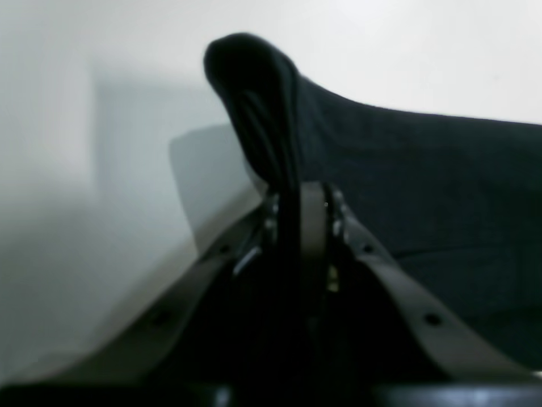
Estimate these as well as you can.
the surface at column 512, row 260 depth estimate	17 cm.
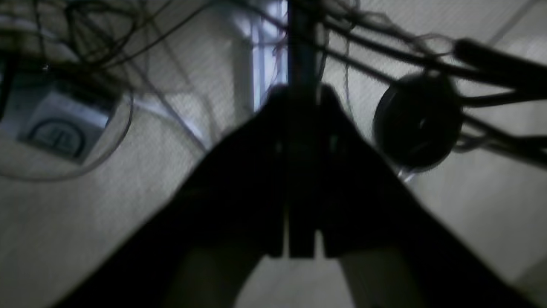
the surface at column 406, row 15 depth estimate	82 cm.
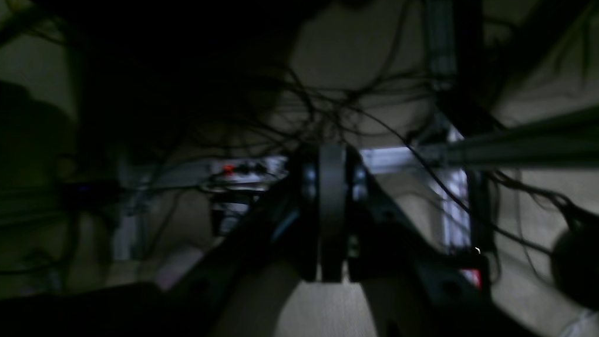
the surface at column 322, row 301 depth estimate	80 cm.
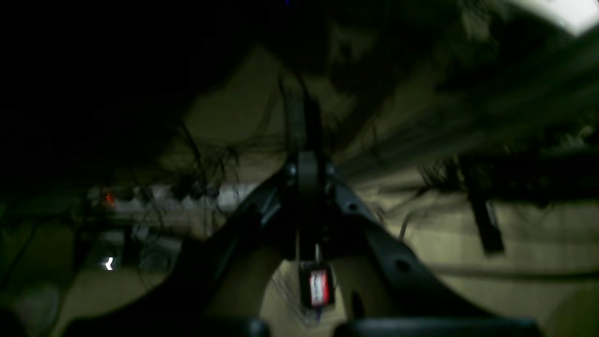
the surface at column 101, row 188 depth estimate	61 cm.
